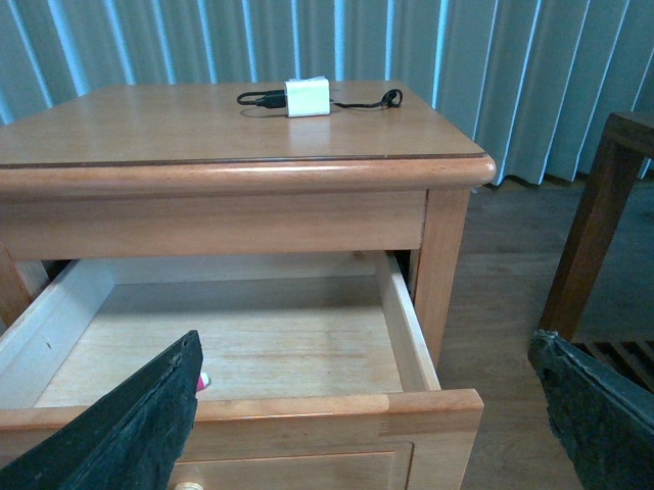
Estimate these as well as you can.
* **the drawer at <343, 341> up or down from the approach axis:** down
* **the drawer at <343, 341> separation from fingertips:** 334 millimetres
